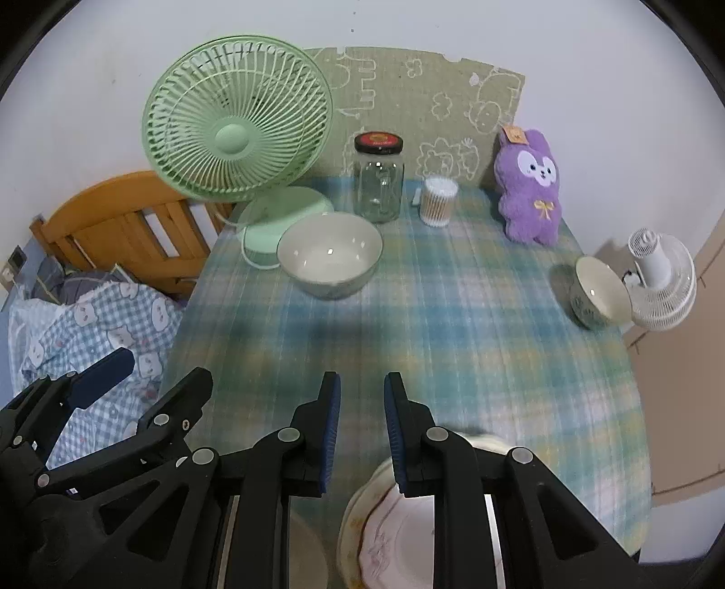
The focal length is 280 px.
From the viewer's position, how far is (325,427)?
0.273ft

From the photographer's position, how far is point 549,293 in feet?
1.20

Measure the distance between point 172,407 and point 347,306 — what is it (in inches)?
10.75

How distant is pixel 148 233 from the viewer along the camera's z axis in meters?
0.58

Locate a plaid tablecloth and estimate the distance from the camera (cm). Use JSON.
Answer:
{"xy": [453, 326], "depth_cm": 33.6}

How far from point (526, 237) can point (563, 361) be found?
0.736 feet

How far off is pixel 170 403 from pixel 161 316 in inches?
27.62

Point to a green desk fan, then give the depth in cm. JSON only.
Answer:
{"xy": [236, 123], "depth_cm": 20.3}

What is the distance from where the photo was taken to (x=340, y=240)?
1.181ft

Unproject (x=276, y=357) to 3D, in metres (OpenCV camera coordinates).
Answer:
(-0.098, 0.055, 0.314)

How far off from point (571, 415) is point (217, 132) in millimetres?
510

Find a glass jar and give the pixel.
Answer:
[379, 181]

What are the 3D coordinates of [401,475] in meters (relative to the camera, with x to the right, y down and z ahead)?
(0.012, 0.047, 0.069)

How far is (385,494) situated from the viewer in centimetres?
19.0

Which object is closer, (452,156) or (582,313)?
(582,313)

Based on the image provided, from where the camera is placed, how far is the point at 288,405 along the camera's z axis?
0.926 ft

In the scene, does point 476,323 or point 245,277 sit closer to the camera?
point 476,323

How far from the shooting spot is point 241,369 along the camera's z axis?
30.4cm

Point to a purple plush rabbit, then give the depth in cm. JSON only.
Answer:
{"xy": [530, 190], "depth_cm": 37.3}

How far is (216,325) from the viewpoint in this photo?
0.34 m
